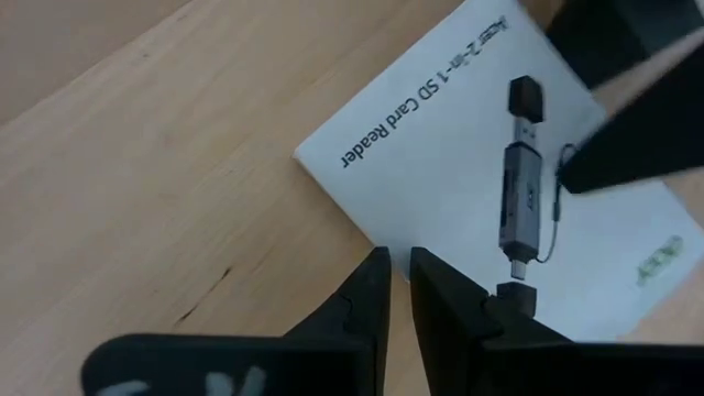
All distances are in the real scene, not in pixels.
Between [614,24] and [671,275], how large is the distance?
9.2 centimetres

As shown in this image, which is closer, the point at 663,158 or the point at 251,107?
the point at 663,158

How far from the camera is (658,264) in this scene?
12.6cm

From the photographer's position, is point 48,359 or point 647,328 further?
point 647,328

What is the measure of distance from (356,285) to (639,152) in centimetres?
8.3

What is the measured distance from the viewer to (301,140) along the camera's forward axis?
4.72 inches

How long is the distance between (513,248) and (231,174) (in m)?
0.09

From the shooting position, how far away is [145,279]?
10.2 cm

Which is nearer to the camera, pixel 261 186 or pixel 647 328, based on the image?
pixel 261 186

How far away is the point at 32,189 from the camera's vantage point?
0.10 meters

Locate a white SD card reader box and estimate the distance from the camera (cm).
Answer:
[462, 165], 11.3 cm

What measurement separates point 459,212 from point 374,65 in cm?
6.2

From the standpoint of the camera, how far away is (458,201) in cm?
11.2

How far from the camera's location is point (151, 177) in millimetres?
106

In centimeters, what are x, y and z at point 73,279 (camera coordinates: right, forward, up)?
(-7.8, 9.7, -2.1)

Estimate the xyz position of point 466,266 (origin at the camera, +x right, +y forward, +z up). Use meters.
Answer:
(0.036, 0.114, -0.021)

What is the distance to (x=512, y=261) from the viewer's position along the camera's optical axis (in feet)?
0.38

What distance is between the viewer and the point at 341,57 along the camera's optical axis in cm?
12.8
